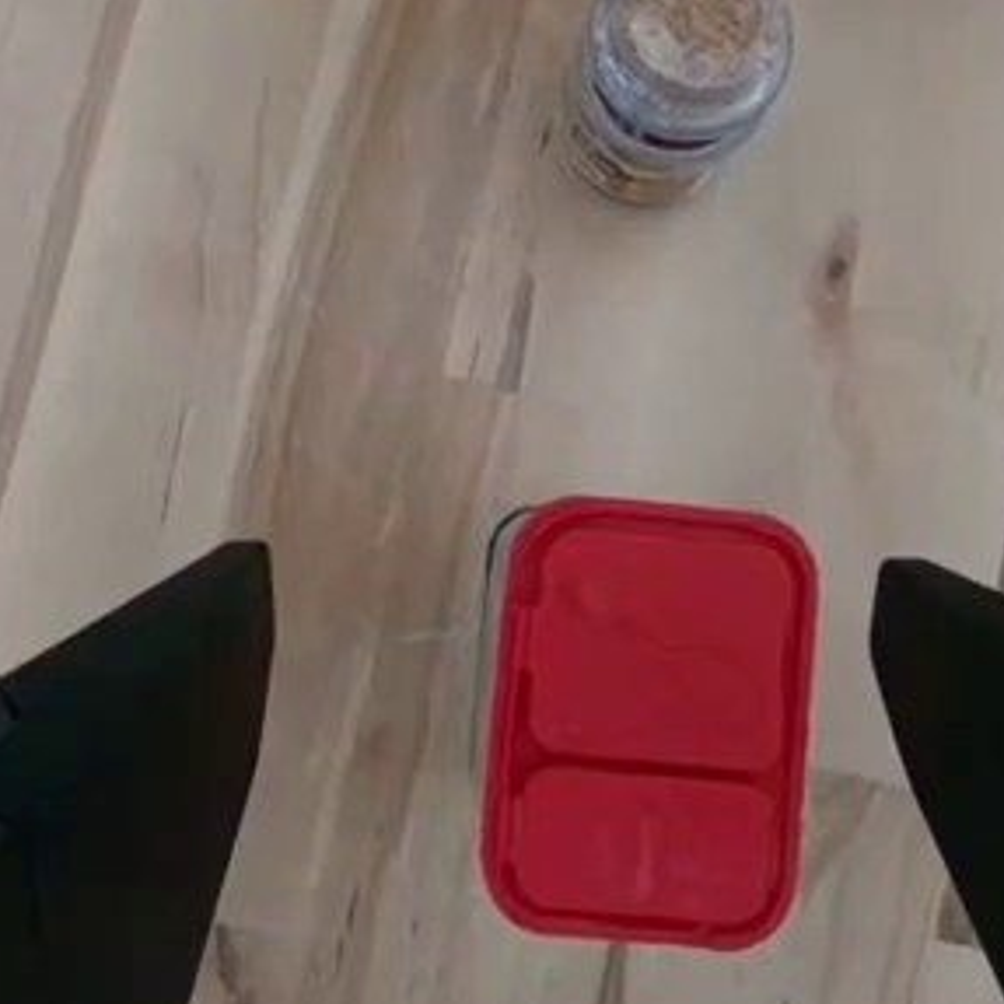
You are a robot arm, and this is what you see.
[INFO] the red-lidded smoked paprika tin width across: 4.8 cm
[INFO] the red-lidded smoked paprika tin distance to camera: 17.1 cm
